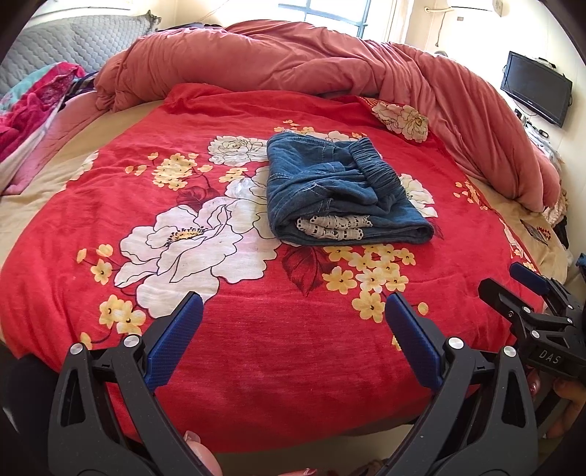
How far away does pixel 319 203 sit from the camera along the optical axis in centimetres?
19.1

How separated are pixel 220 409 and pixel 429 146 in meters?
0.68

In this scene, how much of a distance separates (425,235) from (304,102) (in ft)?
1.49

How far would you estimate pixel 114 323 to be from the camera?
0.381ft

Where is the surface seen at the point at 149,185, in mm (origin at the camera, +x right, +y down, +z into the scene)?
(-182, -63, 243)

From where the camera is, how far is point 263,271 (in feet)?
0.57

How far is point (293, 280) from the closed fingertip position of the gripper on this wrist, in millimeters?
41

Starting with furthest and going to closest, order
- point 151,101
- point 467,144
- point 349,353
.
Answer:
point 151,101, point 467,144, point 349,353

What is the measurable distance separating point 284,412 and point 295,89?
64.9 centimetres

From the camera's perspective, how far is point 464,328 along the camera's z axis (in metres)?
0.15

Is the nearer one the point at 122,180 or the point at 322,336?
the point at 322,336

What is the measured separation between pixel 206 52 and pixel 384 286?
683 millimetres

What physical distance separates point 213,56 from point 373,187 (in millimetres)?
574

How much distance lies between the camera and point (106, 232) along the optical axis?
172 mm

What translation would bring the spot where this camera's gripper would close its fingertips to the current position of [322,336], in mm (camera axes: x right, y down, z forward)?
(21, 36, 14)

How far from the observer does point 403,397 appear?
12.0 cm

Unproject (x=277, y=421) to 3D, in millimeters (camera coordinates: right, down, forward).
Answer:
(-10, 124, 111)

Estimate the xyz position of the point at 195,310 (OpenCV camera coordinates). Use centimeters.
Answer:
(-4.8, 3.8, 10.1)

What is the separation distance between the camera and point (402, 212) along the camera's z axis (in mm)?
242

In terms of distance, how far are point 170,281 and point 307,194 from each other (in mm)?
131

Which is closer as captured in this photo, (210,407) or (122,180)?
(210,407)

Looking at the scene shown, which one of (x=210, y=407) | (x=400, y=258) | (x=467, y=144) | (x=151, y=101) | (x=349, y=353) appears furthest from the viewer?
(x=151, y=101)

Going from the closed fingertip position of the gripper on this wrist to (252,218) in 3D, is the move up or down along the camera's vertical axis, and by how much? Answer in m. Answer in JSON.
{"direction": "up", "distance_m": 0.051}

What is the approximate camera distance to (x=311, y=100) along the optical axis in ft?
1.68

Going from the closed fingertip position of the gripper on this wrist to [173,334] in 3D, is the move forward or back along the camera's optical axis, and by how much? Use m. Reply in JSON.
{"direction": "back", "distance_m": 0.053}

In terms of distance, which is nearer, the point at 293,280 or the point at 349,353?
the point at 349,353

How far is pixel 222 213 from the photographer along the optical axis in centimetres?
22.3
